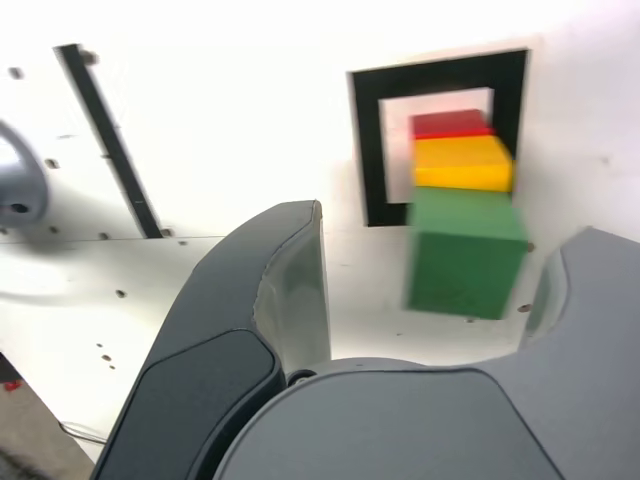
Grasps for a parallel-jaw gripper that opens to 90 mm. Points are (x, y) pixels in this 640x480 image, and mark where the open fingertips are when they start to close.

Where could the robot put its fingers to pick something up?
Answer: [[382, 223], [533, 228]]

